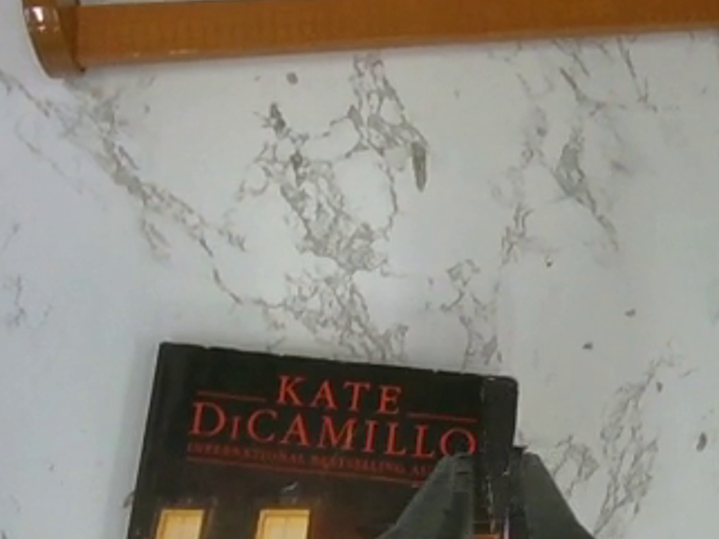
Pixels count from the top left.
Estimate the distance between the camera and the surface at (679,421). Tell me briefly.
Looks like 13.1 inches.
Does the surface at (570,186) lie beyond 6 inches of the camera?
yes
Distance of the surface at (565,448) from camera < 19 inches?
yes
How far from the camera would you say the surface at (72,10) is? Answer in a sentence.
I'd say 13.5 inches.
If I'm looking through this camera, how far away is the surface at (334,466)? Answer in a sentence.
The camera is 12.0 inches from the surface at (334,466).
